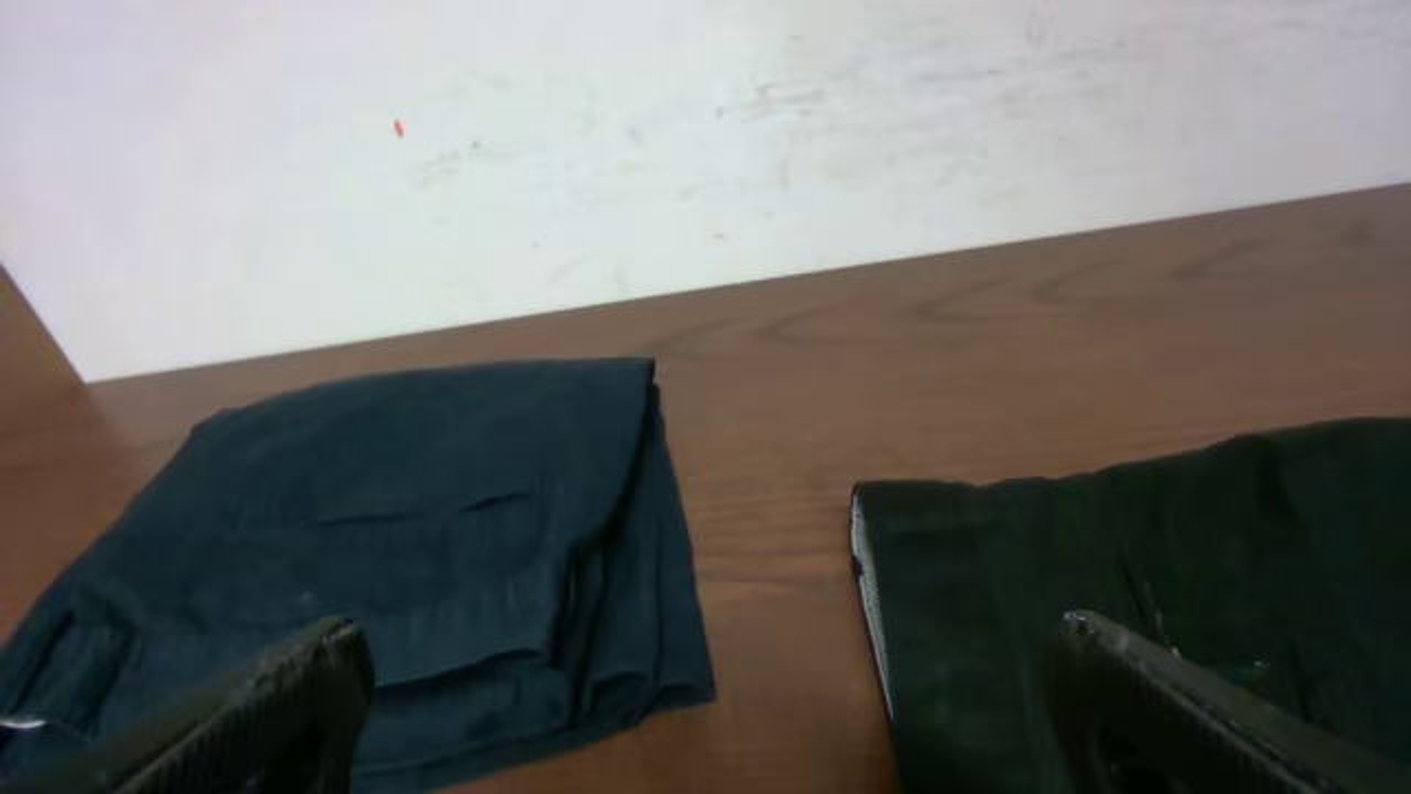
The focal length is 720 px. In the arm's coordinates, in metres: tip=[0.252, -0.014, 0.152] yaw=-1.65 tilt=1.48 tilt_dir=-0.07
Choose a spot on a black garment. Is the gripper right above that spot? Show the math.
Black garment: at (1231, 543)
Where the gripper would land: below the image
Error right in the image: about 0.195 m
Error up in the image: about 0.150 m
Image right, in the arm's axes = (cos(yaw), sin(yaw)) = (cos(-1.65), sin(-1.65)) = (-0.079, -0.997)
Image up, in the arm's axes = (-sin(yaw), cos(yaw)) = (0.997, -0.079)
Move = error right * image right + error up * image up = 0.195 * (-0.079, -0.997) + 0.150 * (0.997, -0.079) = (0.134, -0.206) m
Target = tip + move = (0.252, -0.014) + (0.134, -0.206) = (0.386, -0.220) m
Length of the move = sqrt(0.134^2 + (-0.206)^2) = 0.246 m
Lined up (within 0.02 m)? 0.246 >= 0.02, so no
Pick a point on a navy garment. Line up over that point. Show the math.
Navy garment: at (437, 503)
Where the gripper would land: below the image
Error right in the image: about -0.136 m
Error up in the image: about 0.184 m
Image right, in the arm's axes = (cos(yaw), sin(yaw)) = (cos(-1.65), sin(-1.65)) = (-0.079, -0.997)
Image up, in the arm's axes = (-sin(yaw), cos(yaw)) = (0.997, -0.079)
Move = error right * image right + error up * image up = -0.136 * (-0.079, -0.997) + 0.184 * (0.997, -0.079) = (0.194, 0.121) m
Target = tip + move = (0.252, -0.014) + (0.194, 0.121) = (0.446, 0.107) m
Length of the move = sqrt(0.194^2 + 0.121^2) = 0.229 m
Lined up to begin with (within 0.02 m)? 0.229 >= 0.02, so no
